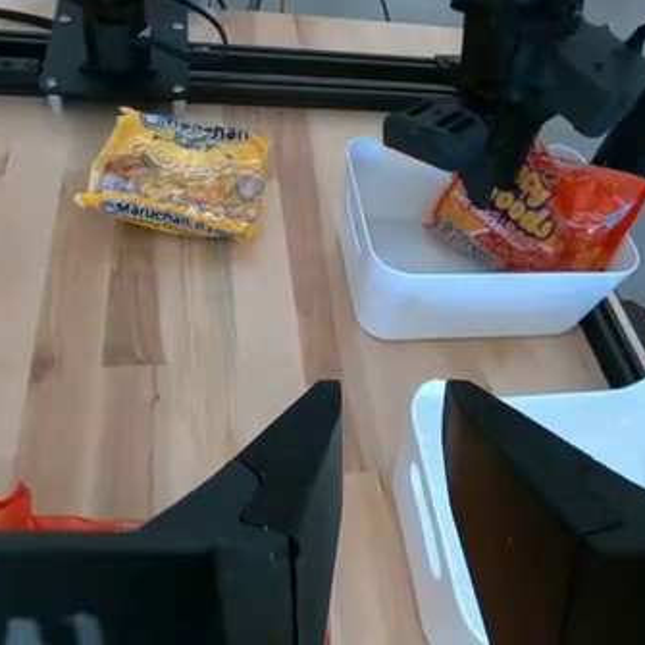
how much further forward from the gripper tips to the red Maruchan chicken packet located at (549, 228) about 13.8 in
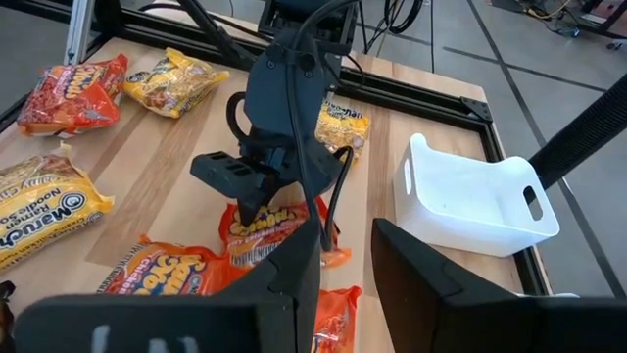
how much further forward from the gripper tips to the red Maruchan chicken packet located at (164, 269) about 5.9 in
